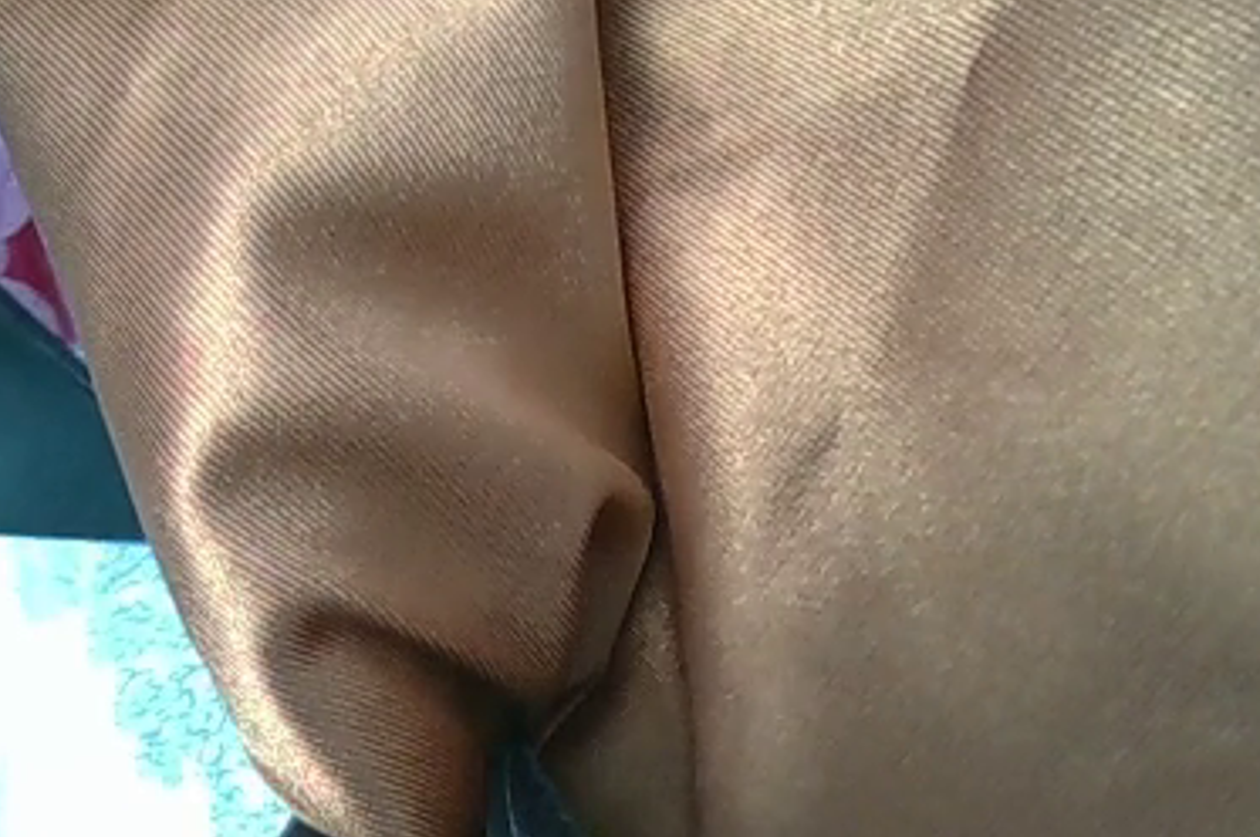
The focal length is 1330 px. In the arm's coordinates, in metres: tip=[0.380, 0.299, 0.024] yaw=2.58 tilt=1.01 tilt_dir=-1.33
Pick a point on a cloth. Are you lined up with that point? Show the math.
Cloth: at (832, 302)
Going straight down, the gripper lands at: (441, 772)
Gap right in the image ≈ 0.043 m
Gap up in the image ≈ 0.052 m
Image right, in the arm's axes = (cos(yaw), sin(yaw)) = (cos(2.58), sin(2.58)) = (-0.846, 0.533)
Image up, in the arm's axes = (-sin(yaw), cos(yaw)) = (-0.533, -0.846)
Move = gap right · image right + gap up · image up = 0.043 · (-0.846, 0.533) + 0.052 · (-0.533, -0.846) = (-0.064, -0.021) m
Goal = tip + move = (0.380, 0.299) + (-0.064, -0.021) = (0.316, 0.278) m
Distance to move = √((-0.064)² + (-0.021)²) = 0.067 m
Lined up (within 0.02 m)? 0.067 ≥ 0.02, so no
